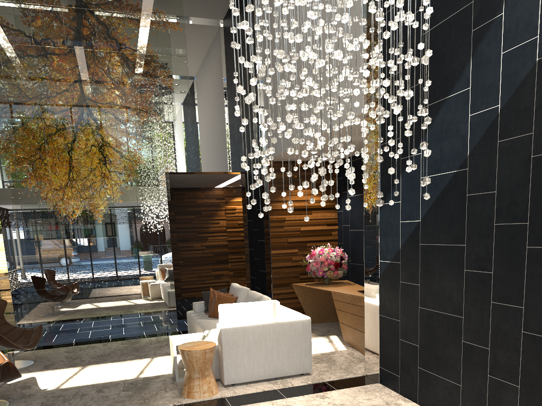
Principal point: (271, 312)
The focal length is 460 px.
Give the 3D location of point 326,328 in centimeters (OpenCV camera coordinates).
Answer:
(92, 26, 762)

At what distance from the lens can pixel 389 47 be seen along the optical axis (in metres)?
4.12

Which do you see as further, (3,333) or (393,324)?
(3,333)

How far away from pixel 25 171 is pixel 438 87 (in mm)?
6076

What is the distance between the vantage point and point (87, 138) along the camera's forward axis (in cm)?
713

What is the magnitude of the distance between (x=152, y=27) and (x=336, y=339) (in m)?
5.67

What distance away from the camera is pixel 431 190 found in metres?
3.76

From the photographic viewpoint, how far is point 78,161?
714 cm

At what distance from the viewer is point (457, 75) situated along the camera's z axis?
3366 millimetres

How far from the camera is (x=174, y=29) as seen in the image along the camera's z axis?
7.29 metres

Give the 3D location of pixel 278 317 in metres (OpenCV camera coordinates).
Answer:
(0.08, 0.06, 5.10)

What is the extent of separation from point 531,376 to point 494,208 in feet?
3.82

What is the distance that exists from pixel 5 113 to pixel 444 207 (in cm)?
650

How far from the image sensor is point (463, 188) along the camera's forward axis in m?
3.42

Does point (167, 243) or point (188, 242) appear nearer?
point (167, 243)

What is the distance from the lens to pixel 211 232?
11.8 m

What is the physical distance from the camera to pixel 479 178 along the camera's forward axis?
3260 mm

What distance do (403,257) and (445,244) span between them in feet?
1.93

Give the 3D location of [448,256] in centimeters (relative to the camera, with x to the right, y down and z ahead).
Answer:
(142, -45, 364)

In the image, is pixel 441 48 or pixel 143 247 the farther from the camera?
pixel 143 247

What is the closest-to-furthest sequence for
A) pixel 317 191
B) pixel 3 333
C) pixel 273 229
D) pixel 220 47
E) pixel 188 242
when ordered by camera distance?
pixel 317 191
pixel 3 333
pixel 273 229
pixel 220 47
pixel 188 242

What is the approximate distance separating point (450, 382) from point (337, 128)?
2205 millimetres

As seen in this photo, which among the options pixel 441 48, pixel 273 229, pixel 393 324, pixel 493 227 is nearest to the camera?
pixel 493 227
